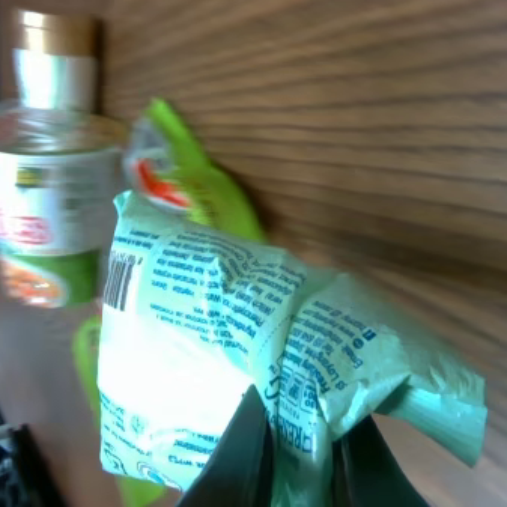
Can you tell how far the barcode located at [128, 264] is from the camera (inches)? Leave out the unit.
4.4
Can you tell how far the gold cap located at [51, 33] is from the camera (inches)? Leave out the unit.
12.4
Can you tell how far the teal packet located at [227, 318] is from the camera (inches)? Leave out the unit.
3.7
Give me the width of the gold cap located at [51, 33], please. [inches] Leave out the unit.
1.0
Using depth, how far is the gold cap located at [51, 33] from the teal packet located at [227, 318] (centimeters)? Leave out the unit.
30.3
